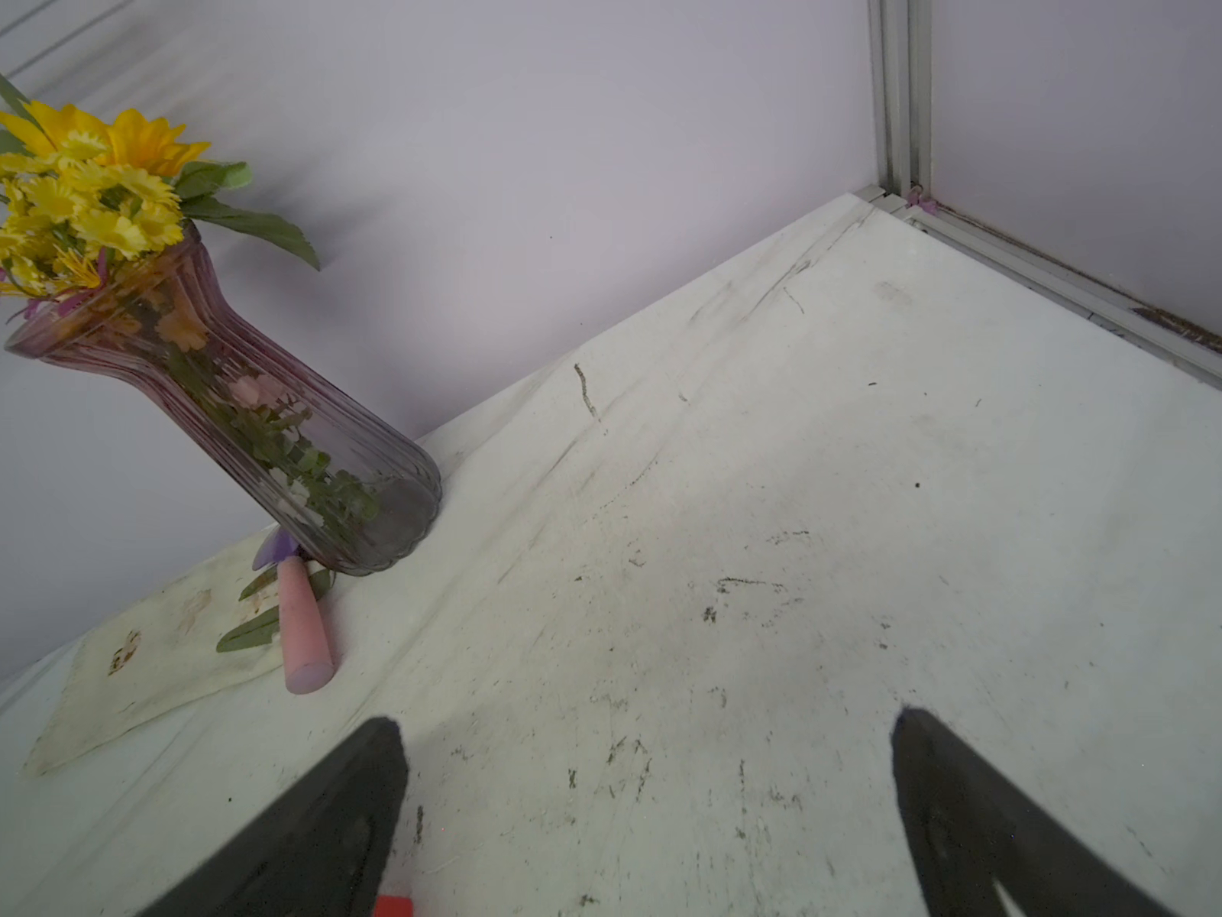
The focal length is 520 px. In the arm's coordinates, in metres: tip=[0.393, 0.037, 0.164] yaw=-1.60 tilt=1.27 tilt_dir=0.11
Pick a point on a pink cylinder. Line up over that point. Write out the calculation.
Pink cylinder: pixel (300, 622)
Spot straight below the gripper: (797, 862)
Error right in the picture: about -0.292 m
Error up in the picture: about 0.132 m
Picture right, in the arm's axes = (cos(yaw), sin(yaw)) = (cos(-1.60), sin(-1.60)) = (-0.029, -1.000)
Picture up, in the arm's axes = (-sin(yaw), cos(yaw)) = (1.000, -0.029)
Move = error right * picture right + error up * picture up = -0.292 * (-0.029, -1.000) + 0.132 * (1.000, -0.029) = (0.140, 0.288) m
New position = tip + move = (0.393, 0.037) + (0.140, 0.288) = (0.533, 0.325) m
Length of the move = sqrt(0.140^2 + 0.288^2) = 0.320 m
Lined up before the move (within 0.02 m)? 0.320 >= 0.02, so no
